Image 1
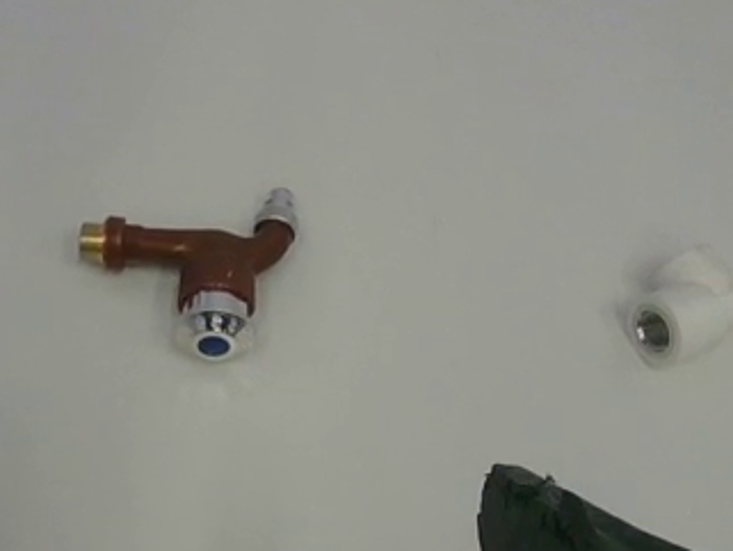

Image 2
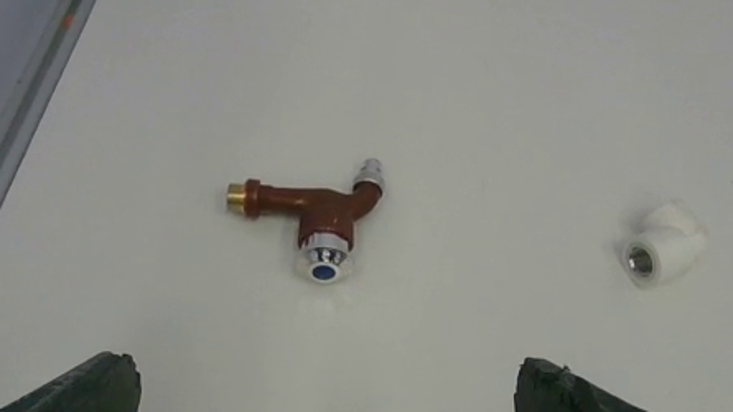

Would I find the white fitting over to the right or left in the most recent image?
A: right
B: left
A
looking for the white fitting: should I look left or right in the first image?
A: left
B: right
B
